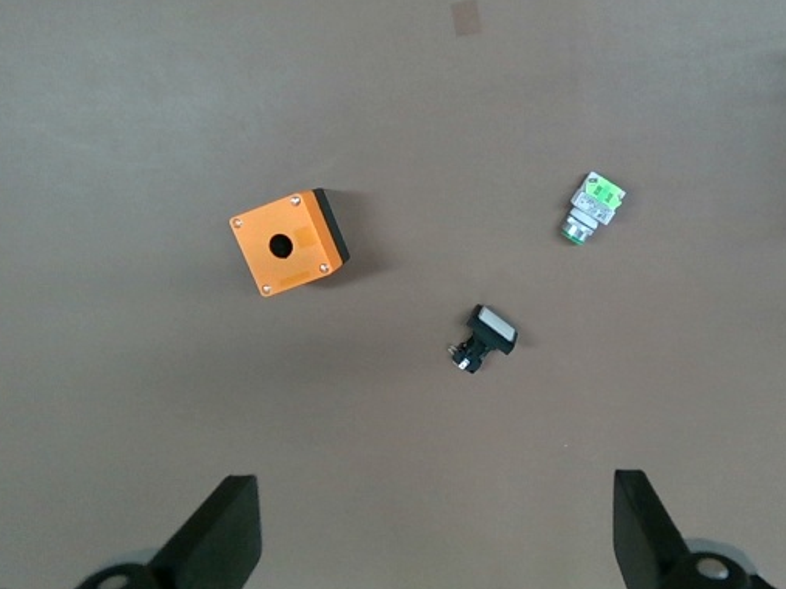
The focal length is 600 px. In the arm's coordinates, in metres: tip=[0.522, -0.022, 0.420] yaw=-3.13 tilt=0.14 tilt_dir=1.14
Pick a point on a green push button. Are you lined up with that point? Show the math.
Green push button: at (592, 206)
Going straight down, the gripper lands at: (493, 229)
Error right in the picture ≈ 0.092 m
Error up in the picture ≈ 0.024 m
Picture right, in the arm's axes = (cos(yaw), sin(yaw)) = (cos(-3.13), sin(-3.13)) = (-1.000, -0.012)
Picture up, in the arm's axes = (-sin(yaw), cos(yaw)) = (0.012, -1.000)
Move = error right × picture right + error up × picture up = 0.092 × (-1.000, -0.012) + 0.024 × (0.012, -1.000) = (-0.092, -0.025) m
New position = tip + move = (0.522, -0.022) + (-0.092, -0.025) = (0.430, -0.047) m
Distance to move = √((-0.092)² + (-0.025)²) = 0.095 m
Lined up (within 0.02 m)? 0.095 ≥ 0.02, so no
